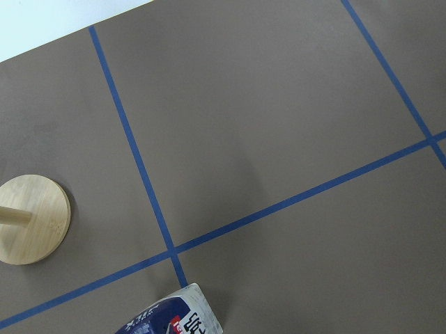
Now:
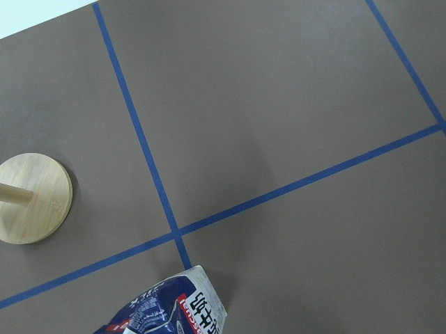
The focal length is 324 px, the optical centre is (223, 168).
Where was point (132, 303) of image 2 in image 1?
[128, 325]
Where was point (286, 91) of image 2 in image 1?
[277, 110]
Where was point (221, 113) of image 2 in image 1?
[215, 132]
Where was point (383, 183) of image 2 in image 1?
[374, 198]
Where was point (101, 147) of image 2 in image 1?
[98, 167]
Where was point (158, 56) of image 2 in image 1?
[153, 77]
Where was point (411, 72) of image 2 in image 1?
[399, 88]
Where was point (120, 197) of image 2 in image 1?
[117, 217]
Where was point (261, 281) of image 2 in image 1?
[256, 298]
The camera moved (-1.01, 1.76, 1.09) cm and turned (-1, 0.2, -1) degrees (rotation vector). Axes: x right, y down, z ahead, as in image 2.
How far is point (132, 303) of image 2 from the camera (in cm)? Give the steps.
Same point in image 1: (128, 325)
Lens distortion: small
With the camera's turn undone = (128, 325) rotated by (1, -0.2, 1) degrees = (125, 317)
Shift in y = 317 - 303 = 14 px
Pixels from centre = 317 - 168 = 149 px
Depth = (focal length * move down - pixels from centre * move ahead) / shift = (324 * 1.76 - 149 * 1.09) / 14 = (570.24 - 162.41) / 14 = 407.83 / 14 = 29.1 cm
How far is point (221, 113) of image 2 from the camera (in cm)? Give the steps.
Same point in image 1: (215, 132)
Lens distortion: small
With the camera's turn undone = (215, 132) rotated by (1, -0.2, 1) degrees = (215, 126)
Shift in y = 126 - 113 = 13 px
Pixels from centre = 126 - 168 = -42 px
Depth = (focal length * move down - pixels from centre * move ahead) / shift = (324 * 1.76 - (-42) * 1.09) / 13 = (570.24 - (-45.78)) / 13 = 616.02 / 13 = 47.4 cm
